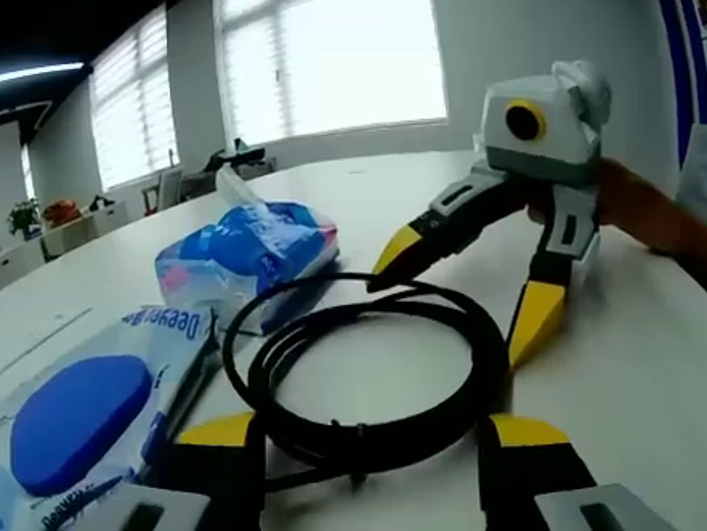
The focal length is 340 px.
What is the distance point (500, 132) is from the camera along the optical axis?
7.63 inches

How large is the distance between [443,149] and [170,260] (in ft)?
6.718

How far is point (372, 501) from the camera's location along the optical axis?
9.8 centimetres

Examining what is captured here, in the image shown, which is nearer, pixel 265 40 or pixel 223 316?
pixel 223 316

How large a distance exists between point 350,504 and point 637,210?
11.33 inches

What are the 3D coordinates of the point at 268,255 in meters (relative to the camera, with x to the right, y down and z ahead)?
(-0.057, -0.006, 0.222)

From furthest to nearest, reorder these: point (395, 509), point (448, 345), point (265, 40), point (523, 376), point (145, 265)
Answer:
1. point (265, 40)
2. point (145, 265)
3. point (448, 345)
4. point (523, 376)
5. point (395, 509)

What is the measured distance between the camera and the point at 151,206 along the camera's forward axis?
2560 mm

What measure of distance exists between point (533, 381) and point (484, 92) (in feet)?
6.886

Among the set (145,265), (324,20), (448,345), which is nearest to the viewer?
(448,345)

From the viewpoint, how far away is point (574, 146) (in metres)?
0.161

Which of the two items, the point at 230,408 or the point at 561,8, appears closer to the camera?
the point at 230,408

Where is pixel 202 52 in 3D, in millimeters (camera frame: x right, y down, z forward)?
(-1396, -1890, 2394)

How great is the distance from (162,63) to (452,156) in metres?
3.203

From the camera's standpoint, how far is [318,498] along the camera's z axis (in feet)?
0.335

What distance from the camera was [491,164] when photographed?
0.726 ft

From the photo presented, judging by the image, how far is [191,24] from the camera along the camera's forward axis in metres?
2.335

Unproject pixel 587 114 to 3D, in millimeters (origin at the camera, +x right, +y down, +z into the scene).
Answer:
(143, -94, 158)

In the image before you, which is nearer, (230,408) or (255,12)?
(230,408)

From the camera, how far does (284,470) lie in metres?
0.115

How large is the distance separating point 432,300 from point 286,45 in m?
2.655

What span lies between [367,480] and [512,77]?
7.119ft

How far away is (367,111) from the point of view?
7.060 feet
